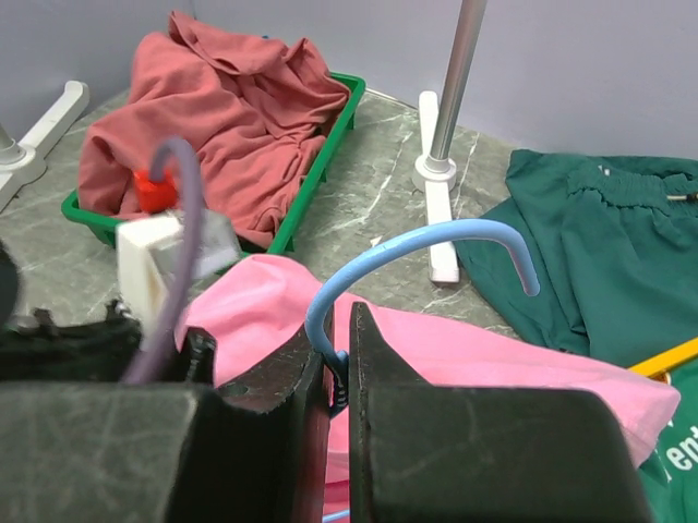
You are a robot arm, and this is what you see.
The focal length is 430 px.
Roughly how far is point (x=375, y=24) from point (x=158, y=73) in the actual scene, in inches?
14.0 inches.

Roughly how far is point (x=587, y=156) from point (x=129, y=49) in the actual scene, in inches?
30.0 inches.

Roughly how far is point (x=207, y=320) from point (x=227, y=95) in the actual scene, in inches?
11.4 inches.

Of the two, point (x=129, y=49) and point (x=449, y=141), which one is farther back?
Point (x=129, y=49).

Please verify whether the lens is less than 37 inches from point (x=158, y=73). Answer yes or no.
Yes.

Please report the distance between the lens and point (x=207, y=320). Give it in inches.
14.8 inches.

